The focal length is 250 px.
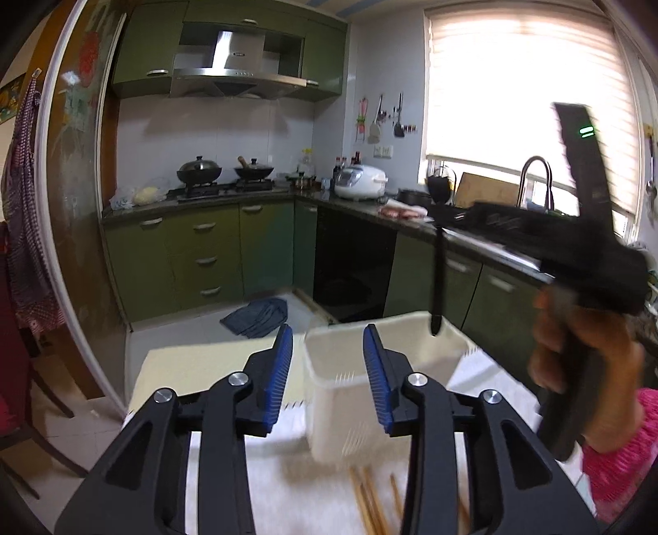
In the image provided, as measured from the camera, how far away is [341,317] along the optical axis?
1534 millimetres

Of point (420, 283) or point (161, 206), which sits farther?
point (161, 206)

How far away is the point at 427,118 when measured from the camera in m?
1.338

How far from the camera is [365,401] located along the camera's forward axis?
0.579ft

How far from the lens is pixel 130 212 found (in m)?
1.082

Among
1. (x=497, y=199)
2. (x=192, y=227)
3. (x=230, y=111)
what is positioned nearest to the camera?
(x=497, y=199)

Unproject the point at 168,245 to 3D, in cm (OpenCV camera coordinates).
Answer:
(-94.2, -14.4, 129.1)

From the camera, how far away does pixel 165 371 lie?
322mm

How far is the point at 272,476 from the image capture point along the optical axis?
204 millimetres

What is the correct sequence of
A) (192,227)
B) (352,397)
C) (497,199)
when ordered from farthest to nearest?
(192,227) → (497,199) → (352,397)

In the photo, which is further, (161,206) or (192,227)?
(192,227)

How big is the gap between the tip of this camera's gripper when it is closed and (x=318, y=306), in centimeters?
161.7

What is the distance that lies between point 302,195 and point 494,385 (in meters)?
1.535

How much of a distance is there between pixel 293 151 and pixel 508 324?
2.101 m

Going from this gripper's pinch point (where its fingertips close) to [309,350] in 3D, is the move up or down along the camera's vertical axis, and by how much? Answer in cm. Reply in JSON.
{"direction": "down", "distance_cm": 3.3}

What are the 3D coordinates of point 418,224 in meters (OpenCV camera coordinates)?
(0.387, -0.192, 1.007)

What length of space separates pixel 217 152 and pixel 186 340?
1411mm

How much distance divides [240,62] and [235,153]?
768 mm

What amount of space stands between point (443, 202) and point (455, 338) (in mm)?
126

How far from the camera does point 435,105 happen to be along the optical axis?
4.180 feet

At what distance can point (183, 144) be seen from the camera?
5.002 feet

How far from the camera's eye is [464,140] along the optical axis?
3.957 feet

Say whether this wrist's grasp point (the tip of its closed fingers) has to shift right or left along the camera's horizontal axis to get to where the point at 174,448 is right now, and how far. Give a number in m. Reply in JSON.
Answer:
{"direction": "left", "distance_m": 0.045}

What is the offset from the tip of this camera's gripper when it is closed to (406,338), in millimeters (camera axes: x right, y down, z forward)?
(80, 33, 107)

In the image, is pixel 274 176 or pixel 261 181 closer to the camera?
pixel 261 181

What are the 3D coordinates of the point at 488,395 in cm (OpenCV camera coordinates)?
(5.5, 4.3, 6.6)

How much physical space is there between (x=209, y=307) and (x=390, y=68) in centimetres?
217.6
